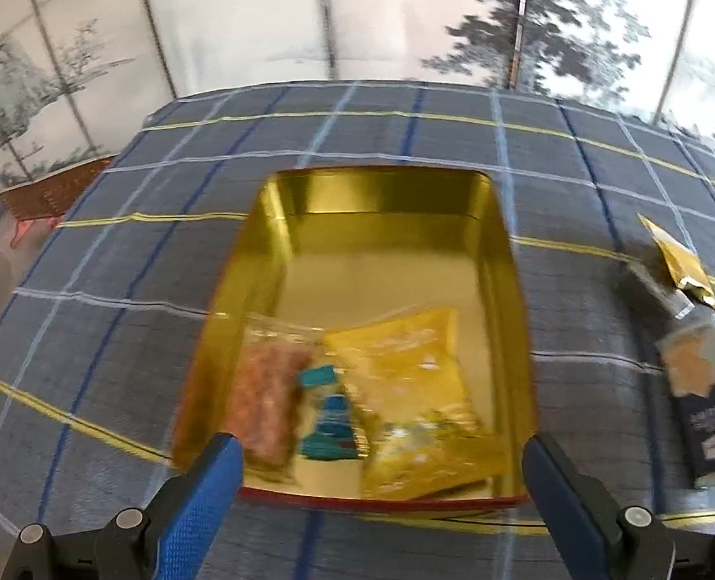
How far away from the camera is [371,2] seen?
79.8 cm

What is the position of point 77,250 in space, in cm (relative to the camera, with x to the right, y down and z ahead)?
(-31.7, -5.3, 35.6)

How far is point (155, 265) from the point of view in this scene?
31.9 centimetres

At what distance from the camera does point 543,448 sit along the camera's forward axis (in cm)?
8.9

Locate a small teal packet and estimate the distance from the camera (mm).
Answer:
[328,420], 193 mm

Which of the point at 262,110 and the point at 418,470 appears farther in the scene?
the point at 262,110

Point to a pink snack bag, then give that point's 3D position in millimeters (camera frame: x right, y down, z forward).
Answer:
[265,401], at (-52, 61, 206)

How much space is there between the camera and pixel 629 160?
0.387m

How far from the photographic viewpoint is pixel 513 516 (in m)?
0.170

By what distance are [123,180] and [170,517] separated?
50.1 cm

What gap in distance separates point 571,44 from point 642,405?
38.40 inches

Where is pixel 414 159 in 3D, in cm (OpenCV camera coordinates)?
(5.7, -13.6, 38.4)

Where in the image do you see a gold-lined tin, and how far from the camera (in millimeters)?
(499, 256), 251 millimeters

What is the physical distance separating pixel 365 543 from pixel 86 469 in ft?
0.647

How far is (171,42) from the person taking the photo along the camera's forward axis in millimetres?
879

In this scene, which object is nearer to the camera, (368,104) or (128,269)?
(128,269)

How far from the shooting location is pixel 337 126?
0.448 meters

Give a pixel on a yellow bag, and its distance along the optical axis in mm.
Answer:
(417, 401), 174 mm

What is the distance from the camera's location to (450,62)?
2.899ft

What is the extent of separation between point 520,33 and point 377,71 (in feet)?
1.312

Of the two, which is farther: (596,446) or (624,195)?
(624,195)
